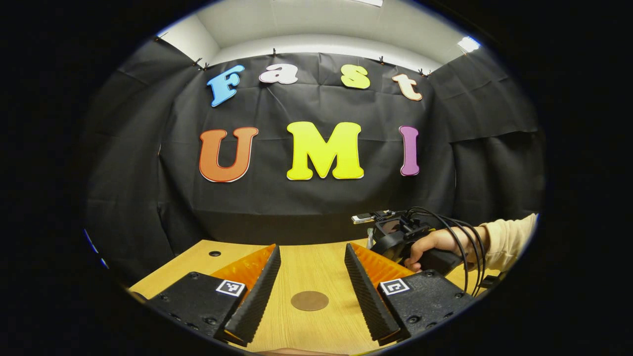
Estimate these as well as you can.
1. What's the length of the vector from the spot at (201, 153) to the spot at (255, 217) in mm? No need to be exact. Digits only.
430
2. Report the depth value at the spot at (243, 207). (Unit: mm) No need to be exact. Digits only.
621
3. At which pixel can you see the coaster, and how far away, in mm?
(309, 300), 287 mm
